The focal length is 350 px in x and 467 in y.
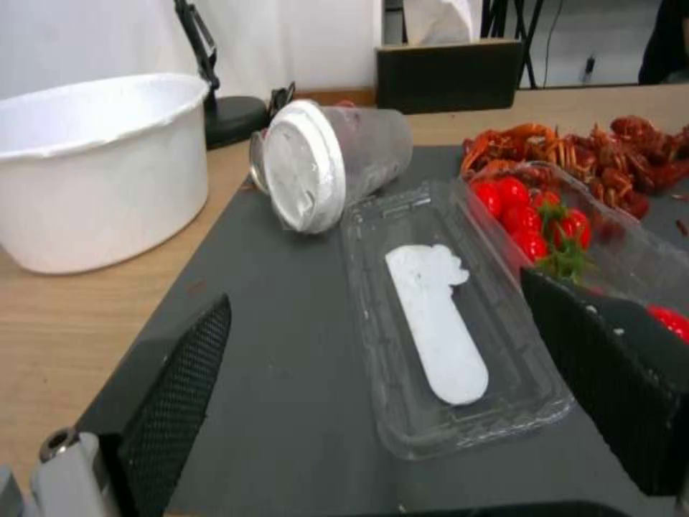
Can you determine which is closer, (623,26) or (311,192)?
(311,192)

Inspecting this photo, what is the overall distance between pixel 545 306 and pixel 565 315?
0.034 feet

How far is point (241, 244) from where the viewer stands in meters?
0.33

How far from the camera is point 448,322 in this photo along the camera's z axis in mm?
236

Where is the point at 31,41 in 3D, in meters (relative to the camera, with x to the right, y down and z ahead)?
(-0.643, -0.345, 0.723)

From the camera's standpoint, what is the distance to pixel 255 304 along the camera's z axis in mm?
267

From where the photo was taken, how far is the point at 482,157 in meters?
0.38

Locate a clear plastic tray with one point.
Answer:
(444, 344)

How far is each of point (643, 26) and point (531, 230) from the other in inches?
122.08

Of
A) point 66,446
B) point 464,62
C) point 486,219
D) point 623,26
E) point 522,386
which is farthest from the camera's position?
point 623,26

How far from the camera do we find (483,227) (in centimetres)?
27.7

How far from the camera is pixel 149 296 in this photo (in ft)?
0.94

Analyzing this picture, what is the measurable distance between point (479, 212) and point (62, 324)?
0.34 metres

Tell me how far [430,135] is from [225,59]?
442 millimetres

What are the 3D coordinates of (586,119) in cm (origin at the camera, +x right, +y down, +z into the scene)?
(37.9, -16.9, 54.5)

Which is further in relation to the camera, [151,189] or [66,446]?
[151,189]

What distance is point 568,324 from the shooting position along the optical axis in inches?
3.80

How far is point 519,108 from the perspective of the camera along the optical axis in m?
0.60
